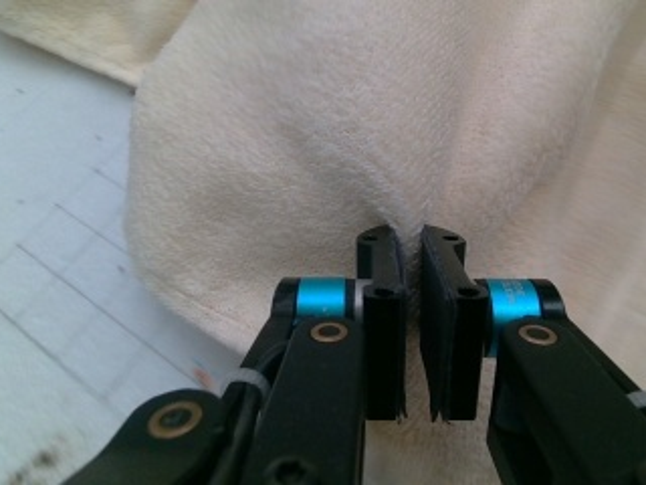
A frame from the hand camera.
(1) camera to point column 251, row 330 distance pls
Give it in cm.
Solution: 12
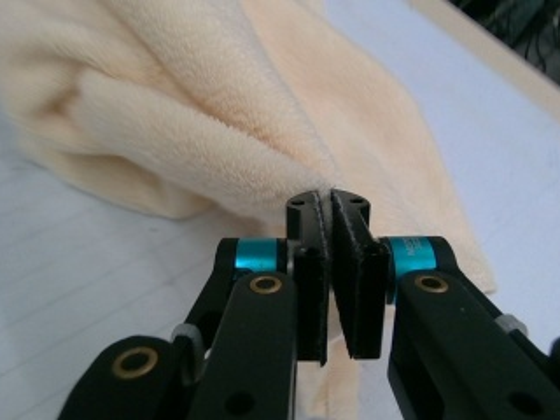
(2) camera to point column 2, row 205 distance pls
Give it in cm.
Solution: 20
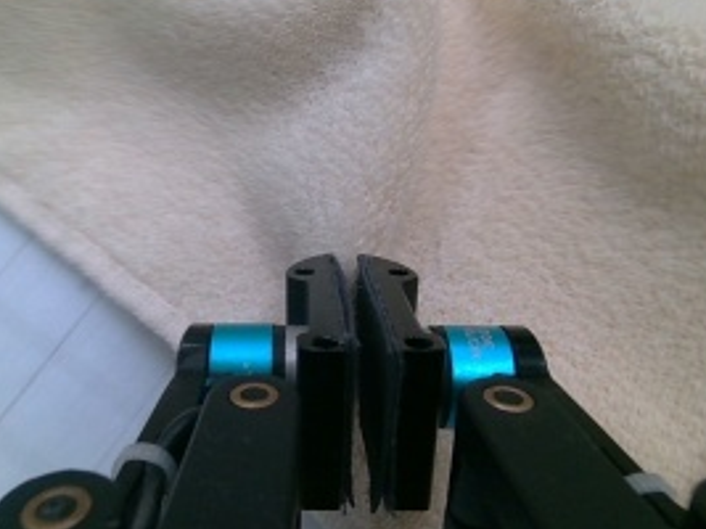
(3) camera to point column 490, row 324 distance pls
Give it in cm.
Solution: 11
